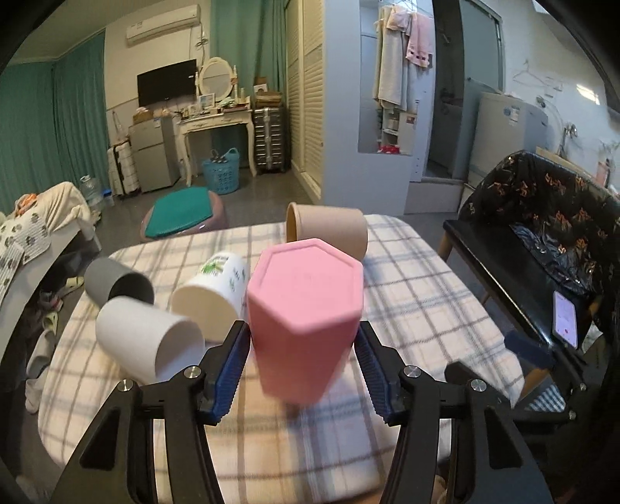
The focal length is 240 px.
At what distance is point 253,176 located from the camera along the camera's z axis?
2.31 meters

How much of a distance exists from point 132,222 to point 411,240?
82.10 inches

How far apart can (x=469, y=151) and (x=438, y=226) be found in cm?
70.1

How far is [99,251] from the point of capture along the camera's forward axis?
1.29 m

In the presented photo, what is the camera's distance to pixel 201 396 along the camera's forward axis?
6.7cm

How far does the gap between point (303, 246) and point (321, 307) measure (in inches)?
1.35

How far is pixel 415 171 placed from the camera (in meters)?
1.40

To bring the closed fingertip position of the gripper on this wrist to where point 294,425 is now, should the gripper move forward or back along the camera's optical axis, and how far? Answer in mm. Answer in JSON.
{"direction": "forward", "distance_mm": 31}

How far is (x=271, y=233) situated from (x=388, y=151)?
50.19 inches

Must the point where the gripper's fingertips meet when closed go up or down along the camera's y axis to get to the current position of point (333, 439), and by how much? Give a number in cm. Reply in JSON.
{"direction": "down", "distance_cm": 10.2}

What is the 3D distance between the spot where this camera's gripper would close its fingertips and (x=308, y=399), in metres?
0.05

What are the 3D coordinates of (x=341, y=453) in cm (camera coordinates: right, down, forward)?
(3.1, 14.4, 14.0)

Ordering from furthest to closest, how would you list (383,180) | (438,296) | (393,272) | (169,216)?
(383,180), (169,216), (393,272), (438,296)

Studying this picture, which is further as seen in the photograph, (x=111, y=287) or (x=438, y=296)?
(x=438, y=296)

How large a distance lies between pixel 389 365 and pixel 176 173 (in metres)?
2.92

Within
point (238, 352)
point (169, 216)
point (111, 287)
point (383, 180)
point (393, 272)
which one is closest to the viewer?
point (238, 352)

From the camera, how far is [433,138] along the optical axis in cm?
223.0

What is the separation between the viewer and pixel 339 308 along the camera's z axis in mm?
87

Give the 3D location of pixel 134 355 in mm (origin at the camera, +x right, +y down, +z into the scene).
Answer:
(-132, 71, 145)

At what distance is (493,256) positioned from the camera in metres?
0.45

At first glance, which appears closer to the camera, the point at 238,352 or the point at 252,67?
the point at 238,352

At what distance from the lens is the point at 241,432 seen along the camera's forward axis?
6.09 inches

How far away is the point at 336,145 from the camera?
1212 millimetres

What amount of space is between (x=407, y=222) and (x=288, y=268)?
161.8 cm

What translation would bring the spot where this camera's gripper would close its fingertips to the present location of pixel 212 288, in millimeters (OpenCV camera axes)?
(-76, -15, 62)

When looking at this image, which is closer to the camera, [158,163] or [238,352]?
[238,352]

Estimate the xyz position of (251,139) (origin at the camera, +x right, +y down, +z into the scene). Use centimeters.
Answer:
(-48.6, -123.6, 206.6)
